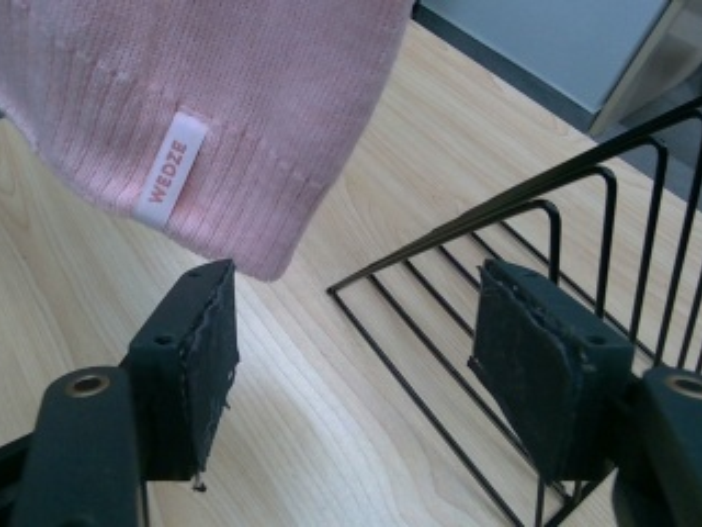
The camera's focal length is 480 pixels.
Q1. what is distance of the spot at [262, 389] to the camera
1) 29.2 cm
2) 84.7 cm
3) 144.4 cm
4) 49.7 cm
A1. 1) 29.2 cm

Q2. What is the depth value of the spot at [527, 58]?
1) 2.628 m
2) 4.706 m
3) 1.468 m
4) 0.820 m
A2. 3) 1.468 m

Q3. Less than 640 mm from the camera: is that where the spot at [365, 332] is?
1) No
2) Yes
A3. 2) Yes

